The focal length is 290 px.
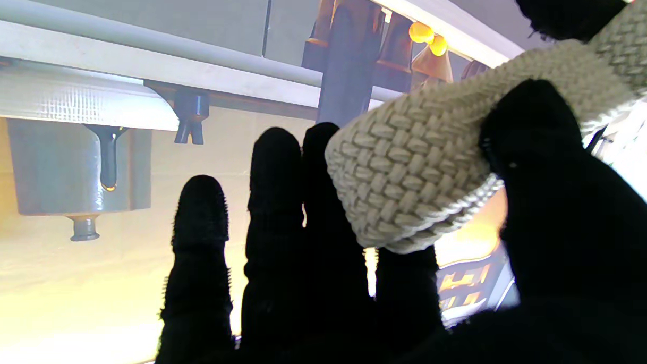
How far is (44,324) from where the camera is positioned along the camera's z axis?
0.299 metres

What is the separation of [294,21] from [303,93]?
81 millimetres

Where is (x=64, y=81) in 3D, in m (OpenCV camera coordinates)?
(-0.223, -0.086, 0.248)

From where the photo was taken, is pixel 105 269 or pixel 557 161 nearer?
pixel 557 161

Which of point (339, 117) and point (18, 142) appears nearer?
point (18, 142)

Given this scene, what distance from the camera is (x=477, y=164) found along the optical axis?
3.04 inches

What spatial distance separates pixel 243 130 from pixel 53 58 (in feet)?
0.566

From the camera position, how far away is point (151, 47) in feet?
0.901

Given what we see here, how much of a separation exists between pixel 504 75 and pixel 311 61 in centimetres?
30.5

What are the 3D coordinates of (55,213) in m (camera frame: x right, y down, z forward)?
(-0.255, 0.030, 0.274)

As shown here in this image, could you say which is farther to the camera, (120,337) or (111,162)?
(120,337)

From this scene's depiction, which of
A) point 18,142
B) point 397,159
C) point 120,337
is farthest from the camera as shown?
point 120,337

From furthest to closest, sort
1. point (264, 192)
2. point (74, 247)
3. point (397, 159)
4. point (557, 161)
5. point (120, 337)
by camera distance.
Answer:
point (120, 337) > point (74, 247) > point (264, 192) > point (397, 159) > point (557, 161)

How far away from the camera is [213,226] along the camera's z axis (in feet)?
0.352

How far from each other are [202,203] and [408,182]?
7.4 cm

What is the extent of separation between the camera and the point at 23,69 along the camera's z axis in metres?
0.233

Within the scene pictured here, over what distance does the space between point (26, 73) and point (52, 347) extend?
285 millimetres

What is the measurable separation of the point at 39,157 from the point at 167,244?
0.145 metres

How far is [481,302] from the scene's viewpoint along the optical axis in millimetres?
1007

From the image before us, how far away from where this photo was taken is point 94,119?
26.8 cm

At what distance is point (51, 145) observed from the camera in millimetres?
257

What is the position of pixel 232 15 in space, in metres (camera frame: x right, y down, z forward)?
(-0.094, -0.173, 0.303)

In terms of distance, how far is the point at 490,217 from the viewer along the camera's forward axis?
820 mm
